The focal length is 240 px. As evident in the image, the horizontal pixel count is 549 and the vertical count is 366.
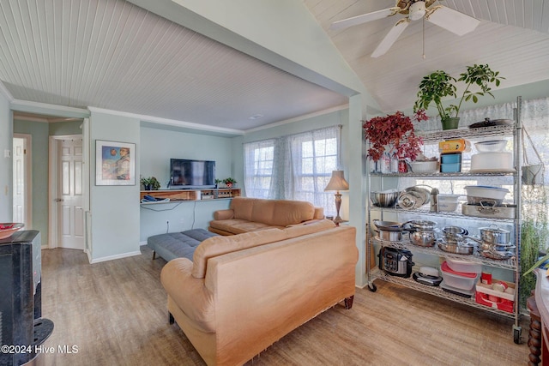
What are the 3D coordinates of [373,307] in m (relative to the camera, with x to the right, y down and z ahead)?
(1.01, 1.27, 2.43)

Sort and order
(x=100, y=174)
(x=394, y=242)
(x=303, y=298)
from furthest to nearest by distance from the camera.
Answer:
(x=100, y=174), (x=394, y=242), (x=303, y=298)

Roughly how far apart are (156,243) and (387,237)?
123 inches

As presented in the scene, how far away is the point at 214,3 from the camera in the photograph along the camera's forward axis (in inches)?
59.9

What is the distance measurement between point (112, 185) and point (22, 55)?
210cm

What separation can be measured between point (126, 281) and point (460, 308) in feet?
12.6

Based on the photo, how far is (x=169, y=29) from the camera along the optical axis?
1.90 metres

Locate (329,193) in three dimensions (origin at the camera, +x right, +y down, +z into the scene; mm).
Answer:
(944, 176, 4059)

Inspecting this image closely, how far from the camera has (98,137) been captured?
3.79m

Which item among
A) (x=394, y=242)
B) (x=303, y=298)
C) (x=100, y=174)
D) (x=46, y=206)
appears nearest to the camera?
(x=303, y=298)

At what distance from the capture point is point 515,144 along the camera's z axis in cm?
204

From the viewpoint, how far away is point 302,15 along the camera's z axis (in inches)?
84.7

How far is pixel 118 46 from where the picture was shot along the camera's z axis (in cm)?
212

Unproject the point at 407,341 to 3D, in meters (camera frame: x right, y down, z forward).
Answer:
(1.06, 1.27, 1.91)

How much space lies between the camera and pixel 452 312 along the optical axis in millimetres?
2348

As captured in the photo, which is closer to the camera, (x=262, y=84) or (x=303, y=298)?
(x=303, y=298)

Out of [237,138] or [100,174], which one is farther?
[237,138]

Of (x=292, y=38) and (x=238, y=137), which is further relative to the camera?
(x=238, y=137)

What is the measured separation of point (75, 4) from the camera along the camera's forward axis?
1622 millimetres

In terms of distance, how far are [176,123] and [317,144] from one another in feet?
9.04

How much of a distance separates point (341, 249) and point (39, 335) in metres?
2.11

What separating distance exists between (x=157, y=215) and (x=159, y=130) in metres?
1.76

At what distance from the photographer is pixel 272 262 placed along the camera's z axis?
5.42ft
